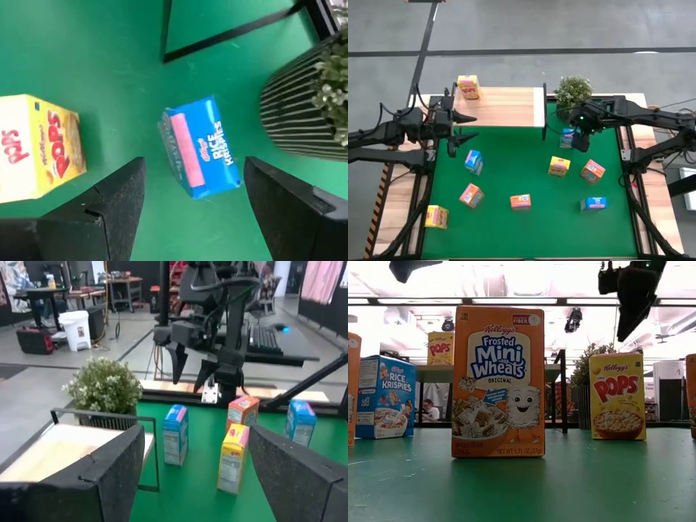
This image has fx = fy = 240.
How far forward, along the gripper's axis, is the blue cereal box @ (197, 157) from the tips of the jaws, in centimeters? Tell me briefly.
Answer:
That'd be 6.1 cm.
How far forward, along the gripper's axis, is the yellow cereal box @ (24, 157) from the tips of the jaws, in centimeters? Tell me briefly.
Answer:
That'd be 5.0 cm.
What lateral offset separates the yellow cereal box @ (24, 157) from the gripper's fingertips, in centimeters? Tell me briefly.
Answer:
11.9 cm left, more or less.
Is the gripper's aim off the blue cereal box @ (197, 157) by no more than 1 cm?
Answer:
No.
